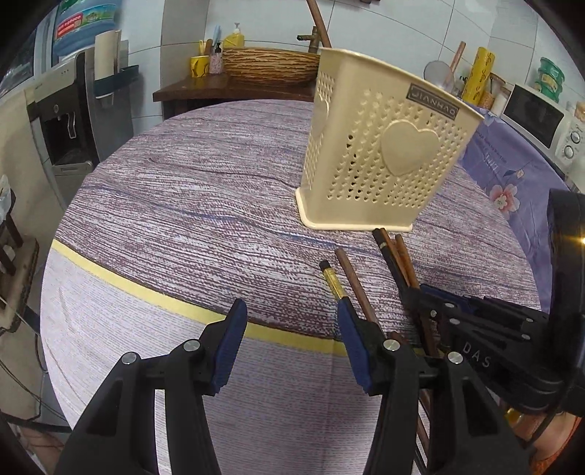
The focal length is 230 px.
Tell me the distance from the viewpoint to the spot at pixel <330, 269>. Close to 176 mm.
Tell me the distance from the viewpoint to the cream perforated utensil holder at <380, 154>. Close to 150 mm.
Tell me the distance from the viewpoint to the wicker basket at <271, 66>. Close to 535 mm.
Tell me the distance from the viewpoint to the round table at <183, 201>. Close to 206 mm.
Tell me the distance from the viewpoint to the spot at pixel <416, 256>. Close to 209 mm.
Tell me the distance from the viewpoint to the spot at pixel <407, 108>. Close to 118 mm.
